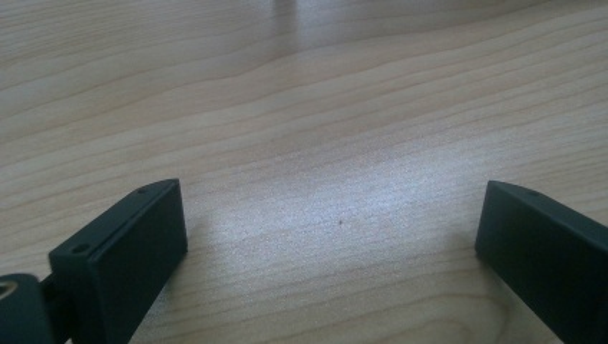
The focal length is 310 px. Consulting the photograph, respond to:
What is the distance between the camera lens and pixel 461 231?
101 millimetres

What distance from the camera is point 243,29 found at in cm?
14.3

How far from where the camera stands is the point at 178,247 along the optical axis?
0.09m

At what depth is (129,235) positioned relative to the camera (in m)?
0.06

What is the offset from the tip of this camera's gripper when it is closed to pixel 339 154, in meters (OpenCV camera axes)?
(0.003, -0.013, 0.001)

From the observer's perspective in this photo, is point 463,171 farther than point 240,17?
No

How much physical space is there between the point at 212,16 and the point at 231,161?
0.08 meters

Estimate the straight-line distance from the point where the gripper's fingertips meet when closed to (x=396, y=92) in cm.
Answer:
5.0

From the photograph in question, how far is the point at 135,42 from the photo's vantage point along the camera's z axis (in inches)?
5.48

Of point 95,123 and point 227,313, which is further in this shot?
point 95,123

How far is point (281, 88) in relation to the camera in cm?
12.7

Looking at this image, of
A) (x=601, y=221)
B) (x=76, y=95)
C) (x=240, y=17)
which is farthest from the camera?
(x=240, y=17)

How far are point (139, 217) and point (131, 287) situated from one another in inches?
0.56

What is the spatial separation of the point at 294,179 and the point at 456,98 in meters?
0.07

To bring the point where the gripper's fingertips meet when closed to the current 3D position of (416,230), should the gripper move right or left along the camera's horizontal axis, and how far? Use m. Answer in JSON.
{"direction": "right", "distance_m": 0.027}

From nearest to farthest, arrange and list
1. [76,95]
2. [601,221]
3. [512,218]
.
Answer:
[512,218] → [601,221] → [76,95]

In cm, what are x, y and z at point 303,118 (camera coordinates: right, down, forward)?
(0.0, -2.1, 12.1)

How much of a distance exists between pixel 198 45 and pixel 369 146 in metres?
0.09

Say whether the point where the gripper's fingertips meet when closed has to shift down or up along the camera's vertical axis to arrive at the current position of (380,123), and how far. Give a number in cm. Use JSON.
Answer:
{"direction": "up", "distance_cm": 2.5}

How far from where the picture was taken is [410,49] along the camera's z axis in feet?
0.45

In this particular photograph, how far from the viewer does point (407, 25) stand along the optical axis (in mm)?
145

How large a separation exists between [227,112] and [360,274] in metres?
0.08

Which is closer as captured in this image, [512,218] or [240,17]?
[512,218]

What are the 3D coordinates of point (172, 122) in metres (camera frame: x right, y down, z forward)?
(-0.050, -0.019, 0.119)

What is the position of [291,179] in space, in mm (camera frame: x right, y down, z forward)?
(-4, 3, 109)

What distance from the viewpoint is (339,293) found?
0.09m

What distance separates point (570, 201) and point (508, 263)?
0.170 feet
